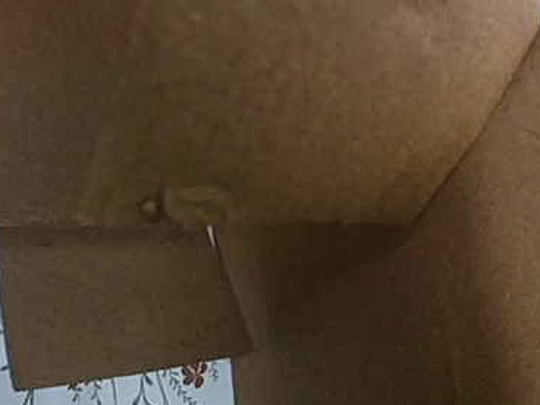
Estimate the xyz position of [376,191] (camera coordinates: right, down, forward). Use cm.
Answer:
(1.5, -0.2, 6.8)

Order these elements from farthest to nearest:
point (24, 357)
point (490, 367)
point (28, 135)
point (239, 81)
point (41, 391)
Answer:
point (41, 391)
point (28, 135)
point (24, 357)
point (490, 367)
point (239, 81)

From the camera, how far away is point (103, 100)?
0.421 ft

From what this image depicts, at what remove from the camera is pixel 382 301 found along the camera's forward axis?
84 millimetres

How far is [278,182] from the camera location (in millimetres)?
58

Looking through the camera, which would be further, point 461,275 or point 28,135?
point 28,135

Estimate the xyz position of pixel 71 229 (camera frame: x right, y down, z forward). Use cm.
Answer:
(-4.6, 0.6, 11.1)

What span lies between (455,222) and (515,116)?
18 millimetres

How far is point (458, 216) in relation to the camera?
0.072 metres

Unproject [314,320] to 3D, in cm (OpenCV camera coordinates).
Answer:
(0.9, 2.3, 9.8)

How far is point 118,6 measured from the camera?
139mm

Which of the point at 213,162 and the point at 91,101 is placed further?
the point at 91,101

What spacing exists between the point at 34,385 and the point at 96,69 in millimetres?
86

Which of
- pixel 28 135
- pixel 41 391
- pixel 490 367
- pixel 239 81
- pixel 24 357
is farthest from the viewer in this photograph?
pixel 41 391

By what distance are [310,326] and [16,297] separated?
62 millimetres

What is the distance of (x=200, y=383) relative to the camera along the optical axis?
22.7cm

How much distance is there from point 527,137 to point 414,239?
0.081 feet

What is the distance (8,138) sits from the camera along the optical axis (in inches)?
4.36

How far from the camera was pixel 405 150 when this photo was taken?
65mm

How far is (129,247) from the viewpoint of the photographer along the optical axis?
11.6 cm

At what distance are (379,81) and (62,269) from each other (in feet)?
0.268

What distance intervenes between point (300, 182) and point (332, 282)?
0.131ft

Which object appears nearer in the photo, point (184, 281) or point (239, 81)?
point (239, 81)
